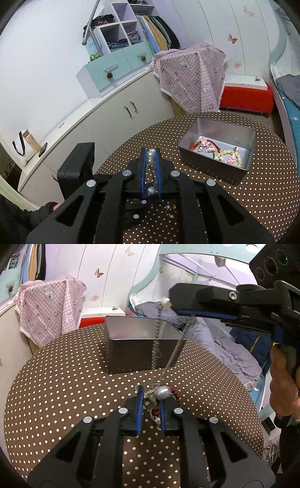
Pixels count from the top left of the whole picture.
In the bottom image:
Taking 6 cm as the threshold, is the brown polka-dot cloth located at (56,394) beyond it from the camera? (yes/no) yes
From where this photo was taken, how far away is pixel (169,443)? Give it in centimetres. 11.9 cm
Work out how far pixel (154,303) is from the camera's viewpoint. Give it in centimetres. 146.3 cm
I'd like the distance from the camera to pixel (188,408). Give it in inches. 6.7 in
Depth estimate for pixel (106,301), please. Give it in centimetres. 138.9 cm
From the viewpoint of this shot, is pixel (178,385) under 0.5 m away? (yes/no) yes
